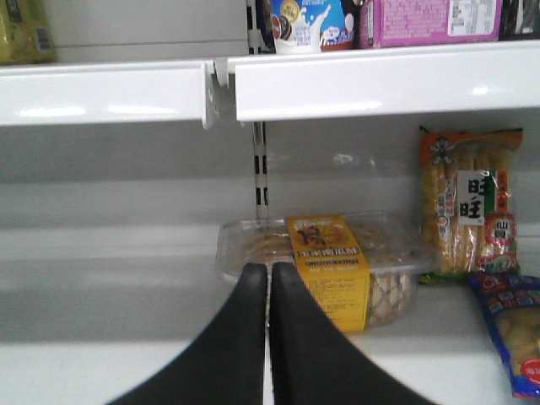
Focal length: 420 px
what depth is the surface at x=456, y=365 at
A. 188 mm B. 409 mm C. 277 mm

B

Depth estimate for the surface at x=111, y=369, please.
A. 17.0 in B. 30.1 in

A

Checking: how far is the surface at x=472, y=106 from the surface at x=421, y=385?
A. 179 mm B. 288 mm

B

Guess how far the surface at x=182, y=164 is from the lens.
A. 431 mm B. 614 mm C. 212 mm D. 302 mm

B

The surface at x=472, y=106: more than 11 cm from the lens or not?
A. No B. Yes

B

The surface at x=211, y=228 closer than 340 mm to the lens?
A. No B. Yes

A

